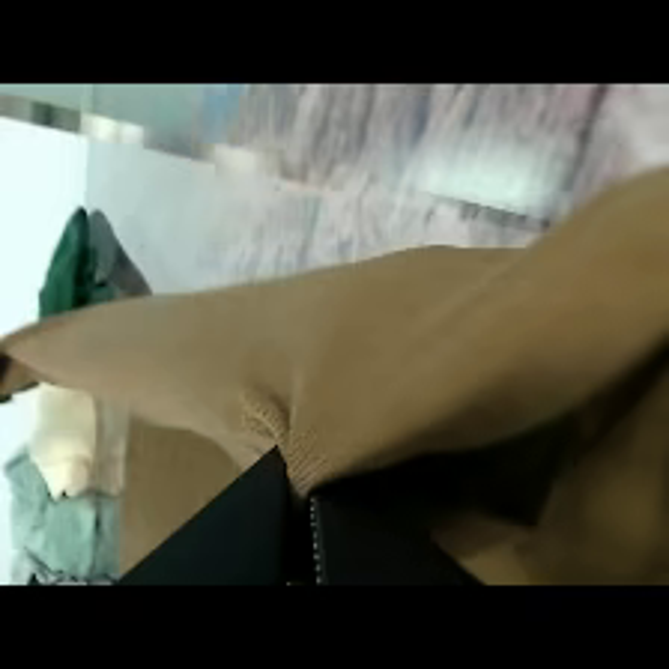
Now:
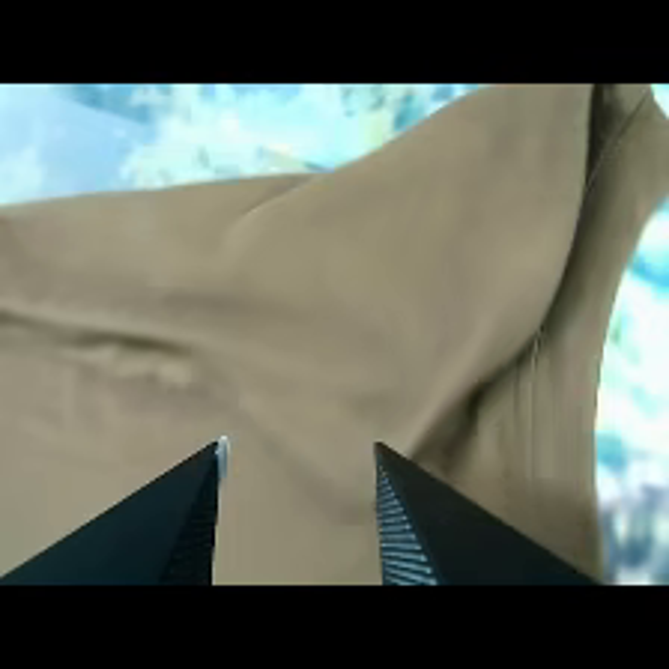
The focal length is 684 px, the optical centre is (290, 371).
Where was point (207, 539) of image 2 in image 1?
on the gripper
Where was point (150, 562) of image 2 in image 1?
on the gripper
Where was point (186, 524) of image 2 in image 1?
on the gripper
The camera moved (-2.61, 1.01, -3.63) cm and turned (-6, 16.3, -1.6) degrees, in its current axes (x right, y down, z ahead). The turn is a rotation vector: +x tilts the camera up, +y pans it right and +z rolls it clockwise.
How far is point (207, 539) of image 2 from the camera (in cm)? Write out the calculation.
In image 1: it moves with the camera, so can't triangulate
Depth by eye ≈ 18.3 cm
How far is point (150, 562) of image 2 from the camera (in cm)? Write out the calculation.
In image 1: it moves with the camera, so can't triangulate
Depth by eye ≈ 13.4 cm
